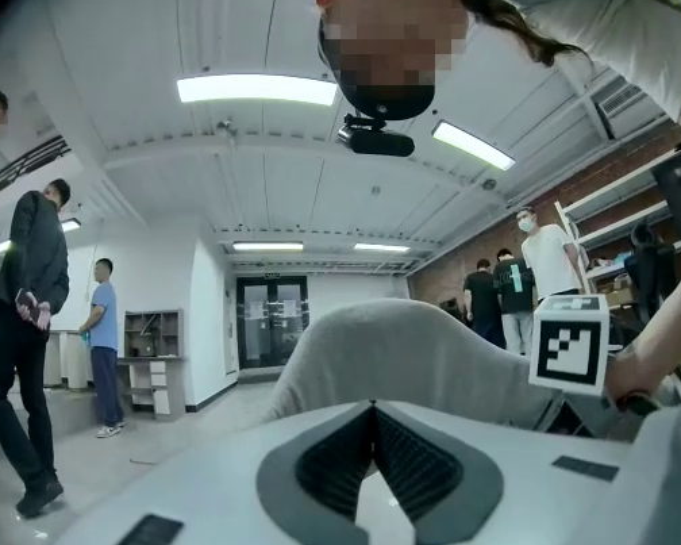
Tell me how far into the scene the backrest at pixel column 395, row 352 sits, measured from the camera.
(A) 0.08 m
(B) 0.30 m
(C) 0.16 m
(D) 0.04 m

(B)

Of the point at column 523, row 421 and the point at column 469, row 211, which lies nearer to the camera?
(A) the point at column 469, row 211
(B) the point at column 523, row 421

(B)

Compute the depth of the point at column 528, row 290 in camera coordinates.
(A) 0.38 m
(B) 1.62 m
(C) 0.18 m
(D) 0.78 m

(B)

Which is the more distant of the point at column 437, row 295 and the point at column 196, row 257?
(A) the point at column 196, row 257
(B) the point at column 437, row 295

(B)

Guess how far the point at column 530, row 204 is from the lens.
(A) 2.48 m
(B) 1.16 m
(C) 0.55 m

(A)

